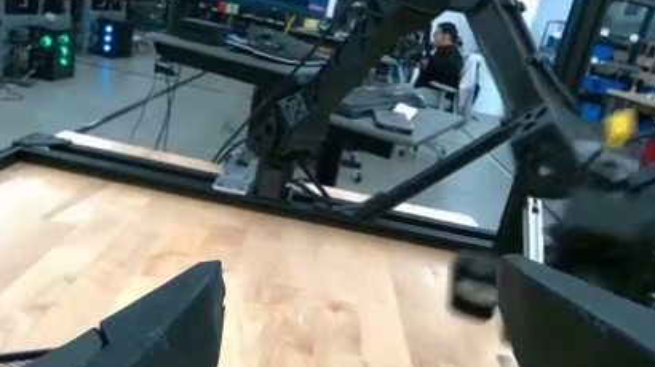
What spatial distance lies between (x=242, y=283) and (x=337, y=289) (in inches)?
4.36

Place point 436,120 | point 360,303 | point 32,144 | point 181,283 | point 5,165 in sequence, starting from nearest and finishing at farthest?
1. point 181,283
2. point 360,303
3. point 5,165
4. point 32,144
5. point 436,120

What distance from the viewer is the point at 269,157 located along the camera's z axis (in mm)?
742

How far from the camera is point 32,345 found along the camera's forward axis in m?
0.40

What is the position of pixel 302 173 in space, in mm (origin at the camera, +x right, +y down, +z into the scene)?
(-38, -16, 785)

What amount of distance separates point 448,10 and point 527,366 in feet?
1.56

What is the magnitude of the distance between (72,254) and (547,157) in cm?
47.1

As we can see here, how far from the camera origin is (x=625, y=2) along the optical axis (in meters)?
4.97

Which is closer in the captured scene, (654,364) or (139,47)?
(654,364)

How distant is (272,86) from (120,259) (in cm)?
78.1

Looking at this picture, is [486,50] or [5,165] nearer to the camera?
[486,50]

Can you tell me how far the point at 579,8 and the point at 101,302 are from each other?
66.6cm

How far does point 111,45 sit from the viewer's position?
5.27 m

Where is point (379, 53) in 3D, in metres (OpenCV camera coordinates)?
(0.061, -0.154, 0.614)

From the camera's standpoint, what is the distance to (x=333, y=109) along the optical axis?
68.6cm

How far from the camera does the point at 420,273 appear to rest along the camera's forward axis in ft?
2.22

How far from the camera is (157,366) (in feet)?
0.23

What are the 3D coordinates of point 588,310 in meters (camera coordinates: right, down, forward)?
(0.039, 0.019, 0.078)

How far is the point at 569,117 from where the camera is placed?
1.499ft

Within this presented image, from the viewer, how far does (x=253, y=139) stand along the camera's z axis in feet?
2.46

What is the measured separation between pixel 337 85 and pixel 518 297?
0.58 metres

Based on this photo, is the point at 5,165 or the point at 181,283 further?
the point at 5,165

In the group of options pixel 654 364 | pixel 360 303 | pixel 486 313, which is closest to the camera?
pixel 654 364
